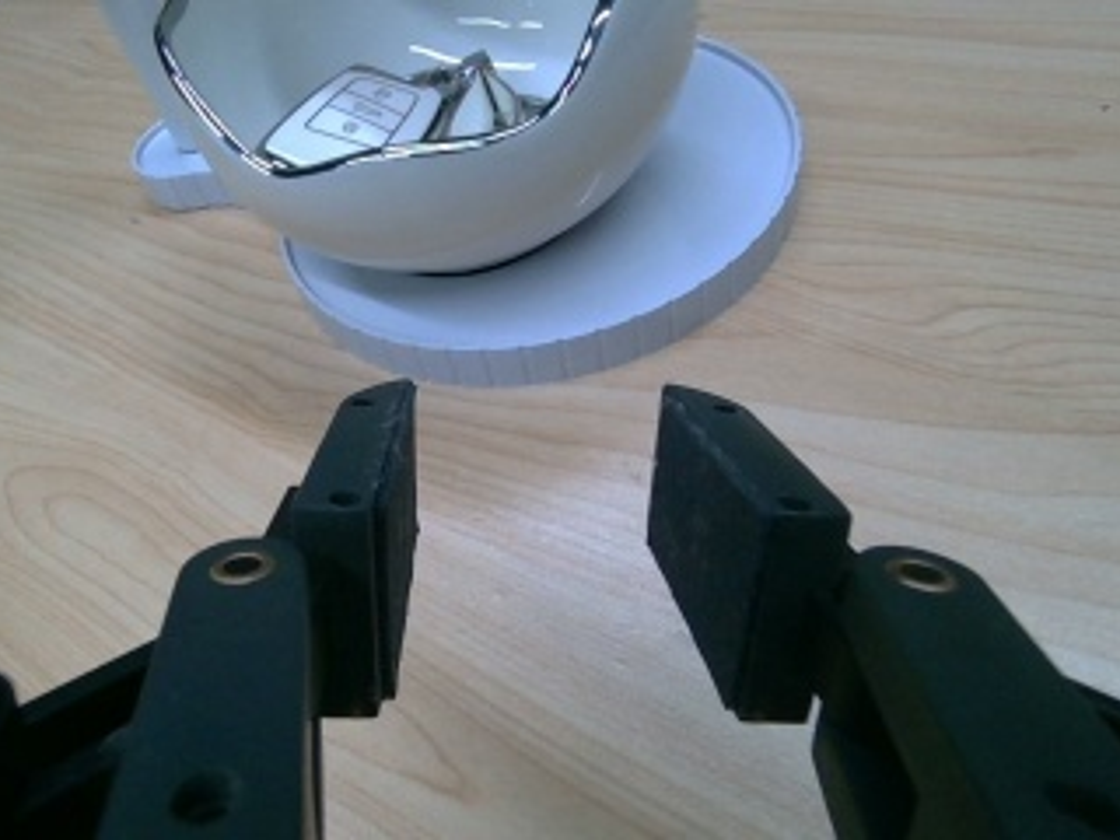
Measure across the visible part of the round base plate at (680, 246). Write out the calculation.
Actual span ~ 14.8 cm
Edge pixels: (350, 352), (798, 137)
Apparent span = sqrt((798 - 350)**2 + (352 - 137)**2) = 497 px
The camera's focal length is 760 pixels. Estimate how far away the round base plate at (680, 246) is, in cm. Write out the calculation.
Distance = focal length * actual span / apparent span = 760 * 14.8 / 497 = 22.6 cm
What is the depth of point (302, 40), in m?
0.234
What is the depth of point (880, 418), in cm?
17.9
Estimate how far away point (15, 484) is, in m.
0.231
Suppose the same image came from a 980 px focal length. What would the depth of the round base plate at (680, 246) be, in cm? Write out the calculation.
Distance = focal length * actual span / apparent span = 980 * 14.8 / 497 = 29.2 cm
